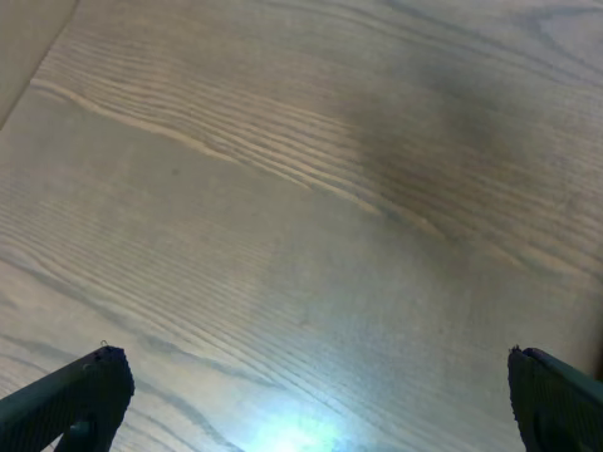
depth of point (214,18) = 48.0 centimeters
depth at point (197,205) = 42.5 centimeters
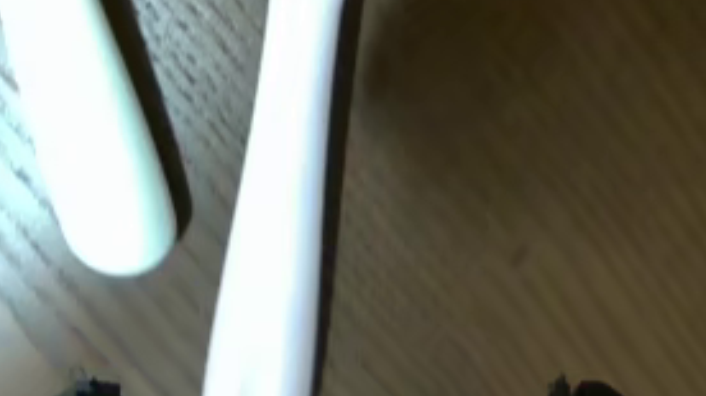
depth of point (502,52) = 14.9 centimeters
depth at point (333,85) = 15.2 centimeters
